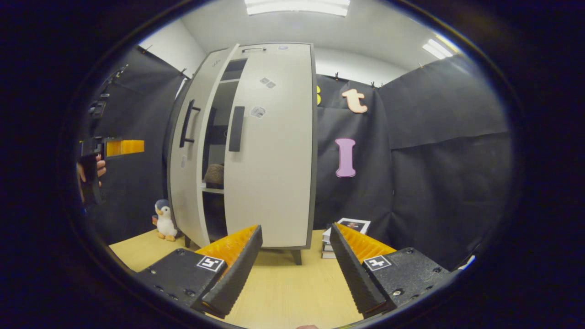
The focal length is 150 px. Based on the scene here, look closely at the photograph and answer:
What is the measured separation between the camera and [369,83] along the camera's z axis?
1.051 m

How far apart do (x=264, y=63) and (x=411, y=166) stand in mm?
1114

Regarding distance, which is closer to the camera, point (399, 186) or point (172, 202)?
point (172, 202)

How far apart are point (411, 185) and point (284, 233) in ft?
3.171

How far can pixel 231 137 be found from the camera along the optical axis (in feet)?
1.214

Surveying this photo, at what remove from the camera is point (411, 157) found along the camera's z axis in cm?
79.0

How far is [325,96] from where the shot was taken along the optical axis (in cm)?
101.2

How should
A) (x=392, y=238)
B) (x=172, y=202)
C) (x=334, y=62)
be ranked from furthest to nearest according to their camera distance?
(x=334, y=62) → (x=392, y=238) → (x=172, y=202)

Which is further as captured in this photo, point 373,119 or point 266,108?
point 373,119

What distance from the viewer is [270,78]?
406 mm

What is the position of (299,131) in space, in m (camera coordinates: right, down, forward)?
(0.017, -0.119, 0.412)

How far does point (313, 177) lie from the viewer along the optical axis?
41.4 cm

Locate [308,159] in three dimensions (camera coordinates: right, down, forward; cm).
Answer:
(4.2, -2.8, 41.3)

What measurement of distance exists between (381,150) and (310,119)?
32.87 inches

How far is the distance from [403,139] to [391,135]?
118mm

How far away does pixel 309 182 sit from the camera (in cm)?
41.1

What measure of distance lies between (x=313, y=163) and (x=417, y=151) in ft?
2.859

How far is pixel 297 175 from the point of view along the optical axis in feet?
1.335

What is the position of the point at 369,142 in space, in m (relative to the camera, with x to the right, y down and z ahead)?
(0.572, -0.219, 0.993)

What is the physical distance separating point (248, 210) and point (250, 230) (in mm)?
273

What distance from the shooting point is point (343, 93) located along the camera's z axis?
1.011 meters

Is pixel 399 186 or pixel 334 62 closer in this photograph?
pixel 399 186

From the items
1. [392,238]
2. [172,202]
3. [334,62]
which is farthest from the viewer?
[334,62]
